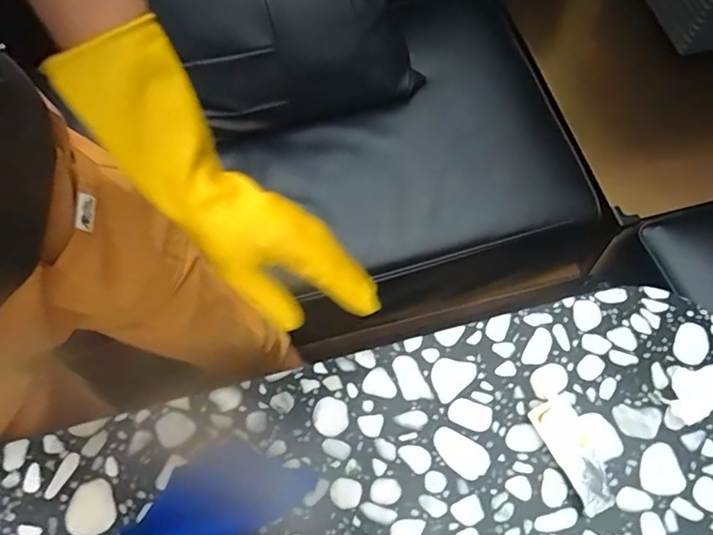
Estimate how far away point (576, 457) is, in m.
0.503
